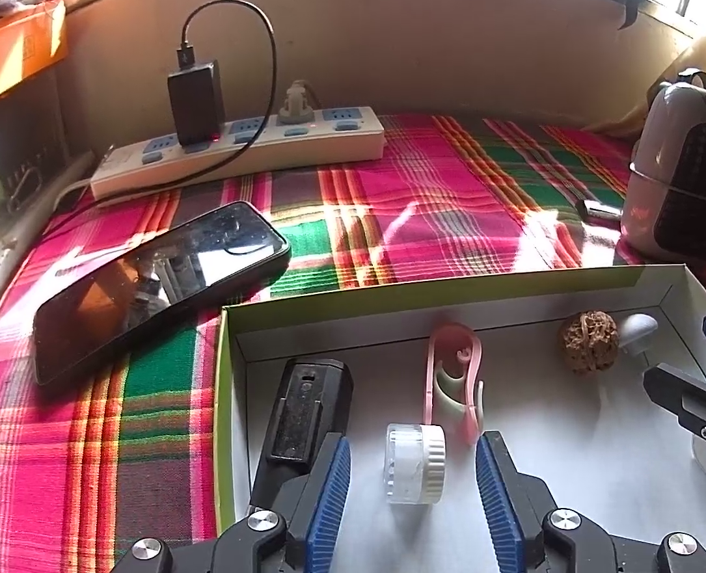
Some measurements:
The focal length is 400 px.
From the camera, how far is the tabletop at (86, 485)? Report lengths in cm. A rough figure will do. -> 13 centimeters
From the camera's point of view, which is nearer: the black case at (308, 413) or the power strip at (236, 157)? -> the black case
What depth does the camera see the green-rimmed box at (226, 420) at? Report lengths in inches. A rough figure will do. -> 5 inches
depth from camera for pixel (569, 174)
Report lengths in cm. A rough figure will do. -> 33 centimeters
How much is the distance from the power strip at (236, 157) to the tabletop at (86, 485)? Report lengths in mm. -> 248 millimeters
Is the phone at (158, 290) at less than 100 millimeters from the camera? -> no
